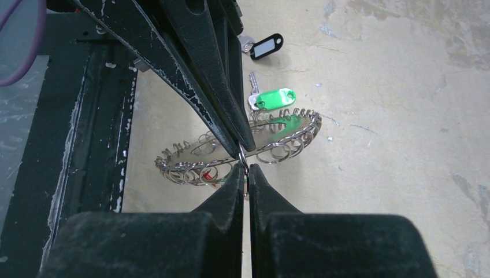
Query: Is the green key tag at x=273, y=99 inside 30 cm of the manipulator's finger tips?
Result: Yes.
